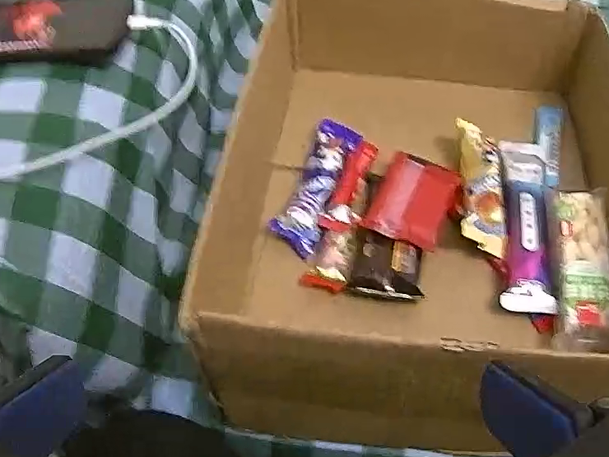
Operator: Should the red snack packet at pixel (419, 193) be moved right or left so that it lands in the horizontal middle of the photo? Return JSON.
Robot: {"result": "left"}
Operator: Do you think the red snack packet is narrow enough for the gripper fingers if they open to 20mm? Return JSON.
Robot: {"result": false}
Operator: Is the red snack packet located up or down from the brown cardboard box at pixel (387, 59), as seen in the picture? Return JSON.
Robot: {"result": "down"}
